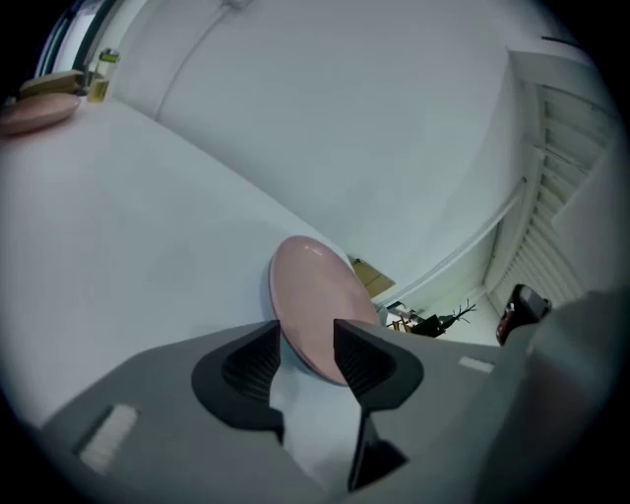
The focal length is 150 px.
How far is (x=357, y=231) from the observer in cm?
70.0

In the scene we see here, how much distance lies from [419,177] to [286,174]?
22.92 inches

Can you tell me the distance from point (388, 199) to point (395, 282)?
2.517ft

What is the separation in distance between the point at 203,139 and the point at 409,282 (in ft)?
5.192

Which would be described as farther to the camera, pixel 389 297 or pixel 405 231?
pixel 389 297

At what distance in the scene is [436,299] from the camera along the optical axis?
85.92 inches

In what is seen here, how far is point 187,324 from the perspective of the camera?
0.118m

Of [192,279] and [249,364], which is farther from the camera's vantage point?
[192,279]

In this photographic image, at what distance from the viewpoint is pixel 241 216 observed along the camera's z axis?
0.283m

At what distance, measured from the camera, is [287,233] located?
14.20 inches

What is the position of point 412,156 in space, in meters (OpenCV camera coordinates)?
(0.411, -0.387, 0.479)

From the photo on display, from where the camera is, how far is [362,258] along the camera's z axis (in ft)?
2.732

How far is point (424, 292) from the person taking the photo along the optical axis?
71.35 inches

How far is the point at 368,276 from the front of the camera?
35.72 inches

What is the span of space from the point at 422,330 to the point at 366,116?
310.6 cm

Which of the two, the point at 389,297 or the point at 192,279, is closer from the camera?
the point at 192,279

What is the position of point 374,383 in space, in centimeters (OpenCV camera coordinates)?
(3.1, 6.7, 5.7)
